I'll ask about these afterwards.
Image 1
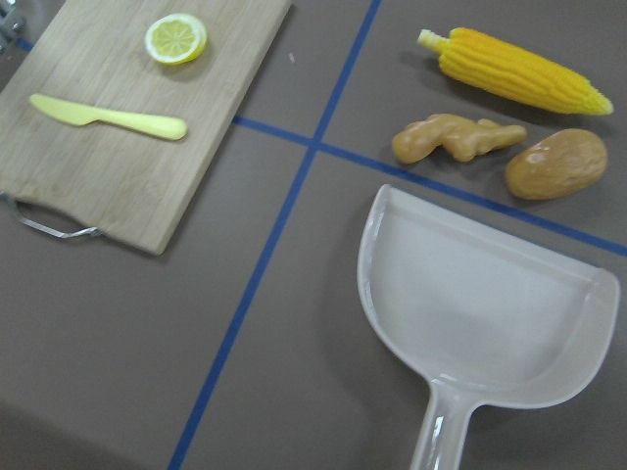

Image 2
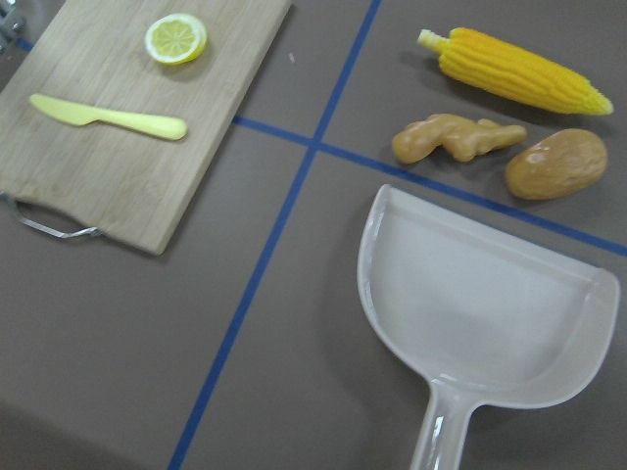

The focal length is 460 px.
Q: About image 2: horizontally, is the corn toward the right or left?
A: right
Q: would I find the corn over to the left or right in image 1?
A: right
